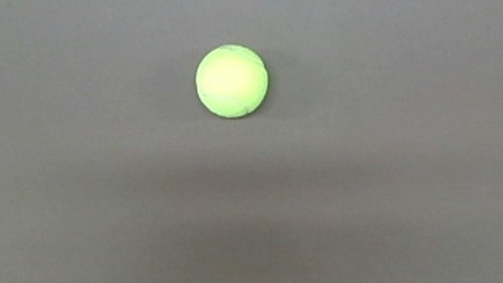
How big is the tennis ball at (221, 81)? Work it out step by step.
Physical size ≈ 6.5 cm
Edges: (196, 81), (268, 81)
Apparent size = 268 - 196 = 72 px
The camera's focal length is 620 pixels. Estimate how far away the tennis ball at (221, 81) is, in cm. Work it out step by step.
Distance from the camera = focal length · physical size / apparent size = 620 · 6.5 / 72 = 56.0 cm
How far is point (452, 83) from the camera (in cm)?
60.0
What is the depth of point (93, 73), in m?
0.60
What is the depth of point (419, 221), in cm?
61.1
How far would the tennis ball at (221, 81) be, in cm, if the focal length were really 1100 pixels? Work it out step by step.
Distance from the camera = focal length · physical size / apparent size = 1100 · 6.5 / 72 = 99.3 cm
